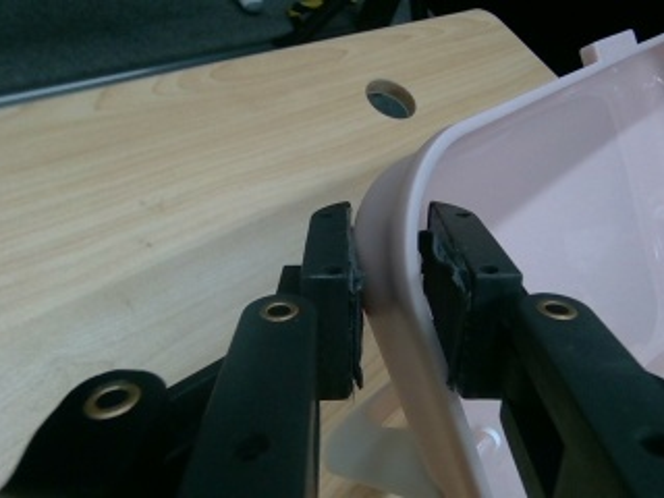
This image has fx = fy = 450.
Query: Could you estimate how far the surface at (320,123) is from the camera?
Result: I'd estimate 0.367 meters.
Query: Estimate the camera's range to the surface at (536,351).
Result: It's about 0.067 meters away.
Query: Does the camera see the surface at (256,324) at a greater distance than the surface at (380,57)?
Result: No.
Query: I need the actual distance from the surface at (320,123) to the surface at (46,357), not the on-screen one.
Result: Around 0.246 meters.
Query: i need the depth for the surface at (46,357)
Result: Looks like 0.232 meters.
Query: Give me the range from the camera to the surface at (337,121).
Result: 0.375 meters or so.
